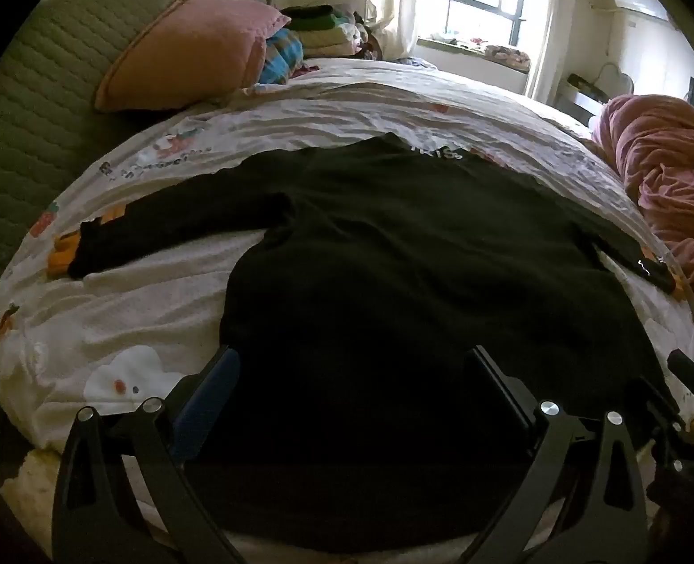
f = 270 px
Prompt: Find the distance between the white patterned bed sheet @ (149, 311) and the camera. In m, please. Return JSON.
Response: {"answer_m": 0.173}

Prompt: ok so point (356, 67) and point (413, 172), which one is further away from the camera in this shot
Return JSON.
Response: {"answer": "point (356, 67)"}

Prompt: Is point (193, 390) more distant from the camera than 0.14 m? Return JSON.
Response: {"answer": false}

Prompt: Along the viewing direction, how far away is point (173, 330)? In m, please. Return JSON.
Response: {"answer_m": 0.160}

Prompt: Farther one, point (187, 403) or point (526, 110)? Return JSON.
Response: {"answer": "point (526, 110)"}

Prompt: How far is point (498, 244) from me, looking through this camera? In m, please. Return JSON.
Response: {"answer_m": 0.243}

